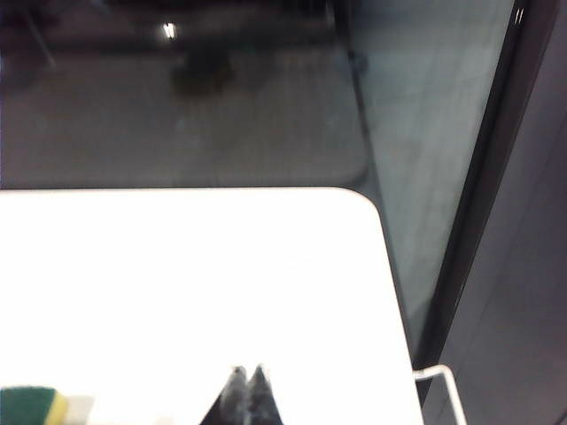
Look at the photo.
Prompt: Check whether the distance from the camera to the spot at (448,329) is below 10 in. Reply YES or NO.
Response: NO

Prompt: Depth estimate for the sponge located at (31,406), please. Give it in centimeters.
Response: 23.7 cm

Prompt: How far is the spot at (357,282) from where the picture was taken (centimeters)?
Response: 33.8 cm

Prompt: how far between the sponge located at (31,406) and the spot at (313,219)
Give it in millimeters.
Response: 266 mm

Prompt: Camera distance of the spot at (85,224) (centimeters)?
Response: 40.8 cm

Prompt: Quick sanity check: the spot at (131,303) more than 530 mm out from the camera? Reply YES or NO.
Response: NO

